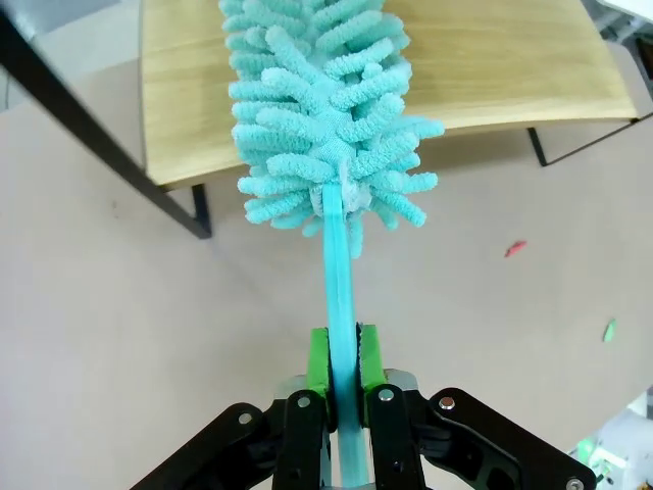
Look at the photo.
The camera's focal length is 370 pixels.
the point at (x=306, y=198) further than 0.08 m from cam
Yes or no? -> Yes
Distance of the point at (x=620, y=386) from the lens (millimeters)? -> About 407 mm
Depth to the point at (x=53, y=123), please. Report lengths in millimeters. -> About 315 mm
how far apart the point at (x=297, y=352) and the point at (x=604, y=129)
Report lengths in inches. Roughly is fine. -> About 22 in
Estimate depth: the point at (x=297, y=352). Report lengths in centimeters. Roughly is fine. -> About 34 cm
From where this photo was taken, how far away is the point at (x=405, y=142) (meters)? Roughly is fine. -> About 0.12 m
